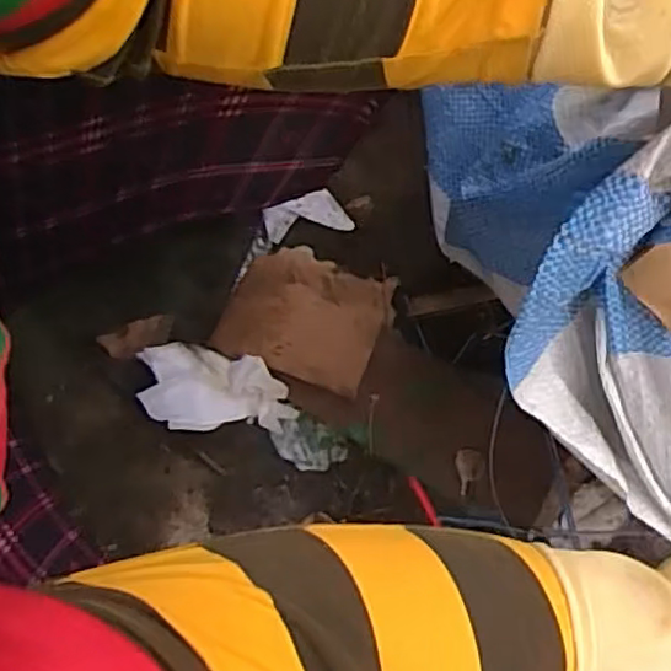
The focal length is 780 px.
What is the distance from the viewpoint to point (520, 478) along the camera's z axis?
2.380 ft

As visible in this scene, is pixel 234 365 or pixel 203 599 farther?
pixel 234 365

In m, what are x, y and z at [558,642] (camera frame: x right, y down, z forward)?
(0.112, 0.154, 0.390)

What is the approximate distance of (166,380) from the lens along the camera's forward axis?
708 millimetres

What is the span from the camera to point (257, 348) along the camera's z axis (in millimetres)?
740

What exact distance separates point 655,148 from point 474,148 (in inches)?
11.33

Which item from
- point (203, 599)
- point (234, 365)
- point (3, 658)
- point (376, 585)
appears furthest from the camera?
point (234, 365)

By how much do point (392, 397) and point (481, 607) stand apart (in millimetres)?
366

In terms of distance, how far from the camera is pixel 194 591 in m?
0.332

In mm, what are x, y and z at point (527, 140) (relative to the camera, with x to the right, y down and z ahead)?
(130, -131, 519)

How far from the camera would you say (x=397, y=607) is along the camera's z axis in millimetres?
373

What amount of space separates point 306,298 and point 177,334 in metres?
0.129

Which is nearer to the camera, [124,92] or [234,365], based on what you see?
[124,92]

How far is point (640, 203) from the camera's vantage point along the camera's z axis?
34.4cm

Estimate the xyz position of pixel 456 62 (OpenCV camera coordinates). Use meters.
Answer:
(0.049, -0.112, 0.316)

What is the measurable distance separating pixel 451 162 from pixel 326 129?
0.246 metres

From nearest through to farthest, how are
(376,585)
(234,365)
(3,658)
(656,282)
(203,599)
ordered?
(3,658)
(203,599)
(376,585)
(656,282)
(234,365)

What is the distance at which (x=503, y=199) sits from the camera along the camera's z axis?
51.6 cm

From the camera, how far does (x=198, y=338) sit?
0.752 metres

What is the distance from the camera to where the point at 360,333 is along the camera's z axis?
751 mm

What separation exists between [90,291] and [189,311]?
3.67 inches

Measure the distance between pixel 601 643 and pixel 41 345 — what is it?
1.806 ft

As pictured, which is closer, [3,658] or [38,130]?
[3,658]
